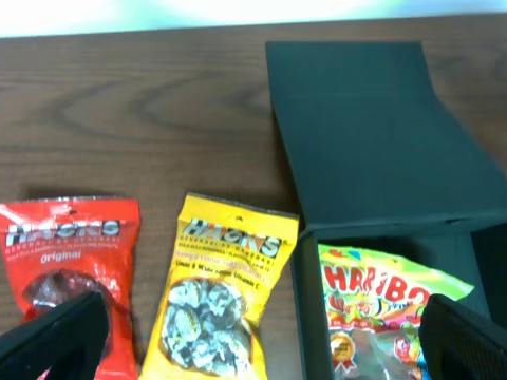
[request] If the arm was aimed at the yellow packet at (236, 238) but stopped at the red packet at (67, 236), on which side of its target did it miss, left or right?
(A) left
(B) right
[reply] A
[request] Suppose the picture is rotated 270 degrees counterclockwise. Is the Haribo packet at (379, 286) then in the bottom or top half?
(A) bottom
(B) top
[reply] A
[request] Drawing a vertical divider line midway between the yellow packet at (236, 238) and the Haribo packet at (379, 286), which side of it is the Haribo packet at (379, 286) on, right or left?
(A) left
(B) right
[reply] B
